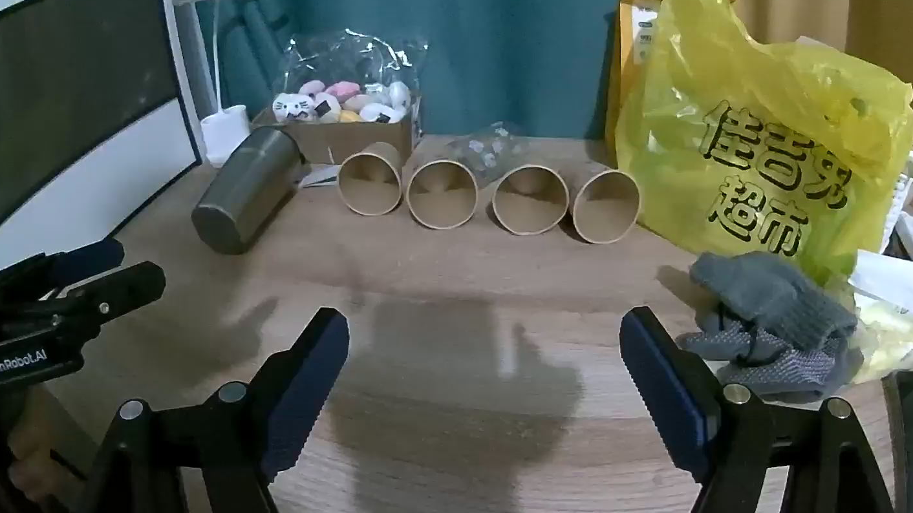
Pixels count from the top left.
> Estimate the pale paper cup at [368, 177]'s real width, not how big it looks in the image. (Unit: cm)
7
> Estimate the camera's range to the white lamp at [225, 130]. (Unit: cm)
56
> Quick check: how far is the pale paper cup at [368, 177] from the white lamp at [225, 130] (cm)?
34
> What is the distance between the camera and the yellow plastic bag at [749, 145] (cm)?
31
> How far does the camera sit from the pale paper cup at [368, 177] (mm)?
438
